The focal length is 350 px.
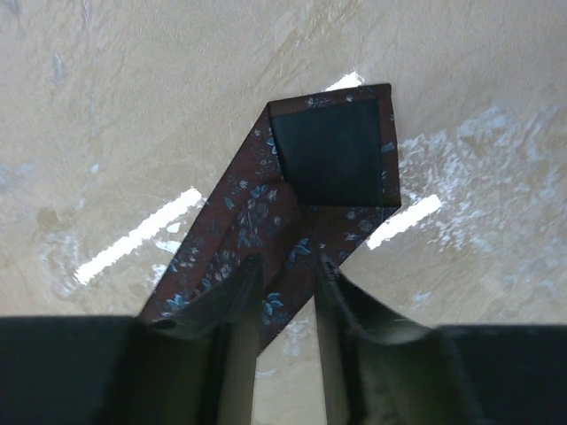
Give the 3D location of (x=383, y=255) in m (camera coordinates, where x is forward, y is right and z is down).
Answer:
(0.184, 0.049, 0.020)

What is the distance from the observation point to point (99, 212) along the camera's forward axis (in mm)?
193

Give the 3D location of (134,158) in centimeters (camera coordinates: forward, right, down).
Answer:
(18.4, -8.3, -3.1)

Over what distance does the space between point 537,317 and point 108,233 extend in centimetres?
23.9

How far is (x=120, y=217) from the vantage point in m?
0.193

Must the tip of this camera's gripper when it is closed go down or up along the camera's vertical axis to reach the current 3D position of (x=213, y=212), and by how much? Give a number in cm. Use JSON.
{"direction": "up", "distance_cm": 2.1}

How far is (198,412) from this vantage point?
6.3 cm

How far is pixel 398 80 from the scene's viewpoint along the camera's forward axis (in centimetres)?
16.2

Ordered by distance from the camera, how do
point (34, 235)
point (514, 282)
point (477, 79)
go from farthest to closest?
point (34, 235) > point (514, 282) > point (477, 79)

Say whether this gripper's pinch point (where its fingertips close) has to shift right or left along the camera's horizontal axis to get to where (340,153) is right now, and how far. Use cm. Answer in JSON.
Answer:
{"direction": "right", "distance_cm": 2.5}

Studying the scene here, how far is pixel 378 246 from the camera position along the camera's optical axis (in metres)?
0.183

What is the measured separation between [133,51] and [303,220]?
0.390 ft

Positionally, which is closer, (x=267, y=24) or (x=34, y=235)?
(x=267, y=24)

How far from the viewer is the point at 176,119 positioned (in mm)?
176

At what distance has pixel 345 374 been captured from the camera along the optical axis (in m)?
0.075

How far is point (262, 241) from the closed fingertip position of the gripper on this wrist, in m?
0.031

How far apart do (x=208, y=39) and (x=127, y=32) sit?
4.1 centimetres

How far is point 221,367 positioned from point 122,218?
0.487 ft

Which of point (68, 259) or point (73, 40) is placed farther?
point (68, 259)

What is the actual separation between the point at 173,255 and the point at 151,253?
0.042 ft

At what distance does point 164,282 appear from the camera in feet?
0.649

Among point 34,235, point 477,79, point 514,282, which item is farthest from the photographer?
point 34,235

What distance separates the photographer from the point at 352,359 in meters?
0.068

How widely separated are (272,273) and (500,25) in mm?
156

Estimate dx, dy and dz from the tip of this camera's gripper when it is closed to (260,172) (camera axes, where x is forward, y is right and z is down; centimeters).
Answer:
(2.3, -1.3, -4.1)

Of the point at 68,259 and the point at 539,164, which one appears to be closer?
the point at 539,164

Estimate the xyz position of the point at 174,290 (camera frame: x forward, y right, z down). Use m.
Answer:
(0.197, -0.065, 0.041)
